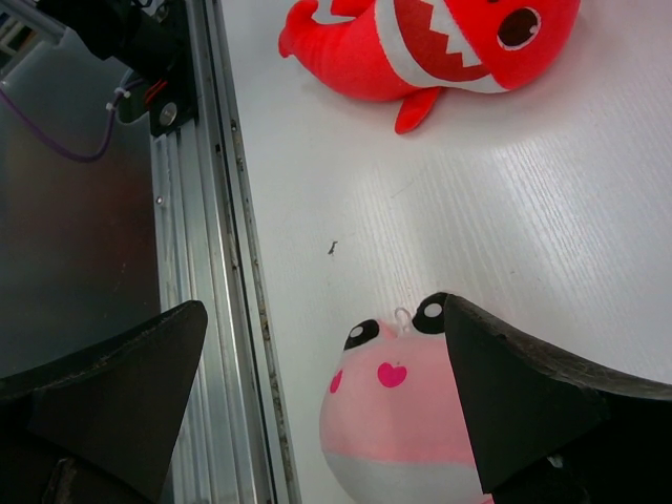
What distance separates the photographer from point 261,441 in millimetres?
335

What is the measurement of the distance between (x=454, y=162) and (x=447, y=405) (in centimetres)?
17.8

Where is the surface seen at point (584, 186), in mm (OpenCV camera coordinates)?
(152, -43, 255)

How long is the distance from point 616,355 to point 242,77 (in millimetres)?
417

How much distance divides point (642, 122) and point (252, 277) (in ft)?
1.003

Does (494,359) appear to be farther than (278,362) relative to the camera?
No

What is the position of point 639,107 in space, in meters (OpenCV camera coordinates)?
(0.183, -0.090, 0.249)

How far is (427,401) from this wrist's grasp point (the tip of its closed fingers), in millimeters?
85

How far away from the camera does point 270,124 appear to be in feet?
1.325

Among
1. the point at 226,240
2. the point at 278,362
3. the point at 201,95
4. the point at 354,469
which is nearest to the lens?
the point at 354,469

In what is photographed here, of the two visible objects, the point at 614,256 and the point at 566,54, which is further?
the point at 566,54

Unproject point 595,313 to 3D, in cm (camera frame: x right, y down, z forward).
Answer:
(14.8, 3.4, 23.6)

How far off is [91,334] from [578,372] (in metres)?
0.511

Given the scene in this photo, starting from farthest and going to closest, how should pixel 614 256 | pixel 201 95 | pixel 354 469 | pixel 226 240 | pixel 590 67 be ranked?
pixel 201 95
pixel 226 240
pixel 590 67
pixel 614 256
pixel 354 469

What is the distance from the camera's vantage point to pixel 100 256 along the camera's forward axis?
494mm

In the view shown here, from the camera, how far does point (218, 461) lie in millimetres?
341

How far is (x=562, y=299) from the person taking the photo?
246 millimetres

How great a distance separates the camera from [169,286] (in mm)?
419

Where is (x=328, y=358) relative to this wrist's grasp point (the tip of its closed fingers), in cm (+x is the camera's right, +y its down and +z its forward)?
(-0.2, 5.9, 16.5)

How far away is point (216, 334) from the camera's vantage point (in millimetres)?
375

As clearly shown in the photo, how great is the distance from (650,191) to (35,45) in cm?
96.6

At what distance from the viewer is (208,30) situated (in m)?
0.497

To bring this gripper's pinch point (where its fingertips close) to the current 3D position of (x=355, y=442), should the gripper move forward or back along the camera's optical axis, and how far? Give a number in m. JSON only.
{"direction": "forward", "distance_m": 0.062}

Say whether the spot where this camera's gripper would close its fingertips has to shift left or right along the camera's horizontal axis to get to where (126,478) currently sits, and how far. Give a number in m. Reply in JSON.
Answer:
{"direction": "left", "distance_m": 0.043}

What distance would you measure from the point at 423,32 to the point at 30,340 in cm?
58.1

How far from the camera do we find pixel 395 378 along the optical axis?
0.684ft

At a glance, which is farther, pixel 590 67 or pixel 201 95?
pixel 201 95
